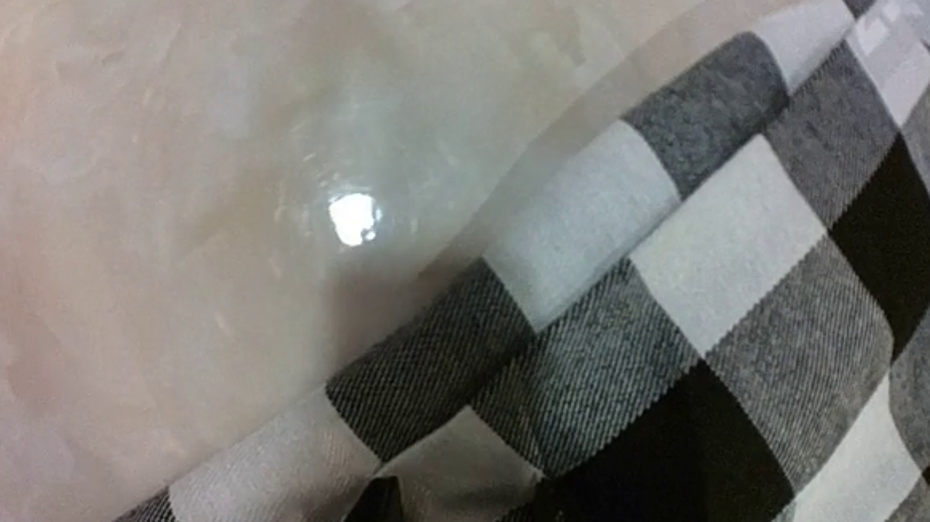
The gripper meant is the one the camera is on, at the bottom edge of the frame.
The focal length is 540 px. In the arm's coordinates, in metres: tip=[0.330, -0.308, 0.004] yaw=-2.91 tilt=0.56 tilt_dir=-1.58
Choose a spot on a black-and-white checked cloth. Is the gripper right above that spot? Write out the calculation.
Black-and-white checked cloth: at (718, 336)
Where the gripper would land: (466, 504)
Gap right in the picture ≈ 0.044 m
Gap up in the picture ≈ 0.032 m
Picture right, in the arm's axes = (cos(yaw), sin(yaw)) = (cos(-2.91), sin(-2.91)) = (-0.973, -0.230)
Picture up, in the arm's axes = (-sin(yaw), cos(yaw)) = (0.230, -0.973)
Move = gap right · picture right + gap up · picture up = 0.044 · (-0.973, -0.230) + 0.032 · (0.230, -0.973) = (-0.035, -0.041) m
New position = tip + move = (0.330, -0.308) + (-0.035, -0.041) = (0.295, -0.349) m
Distance to move = √((-0.035)² + (-0.041)²) = 0.054 m
Lined up (within 0.02 m)? 0.054 ≥ 0.02, so no
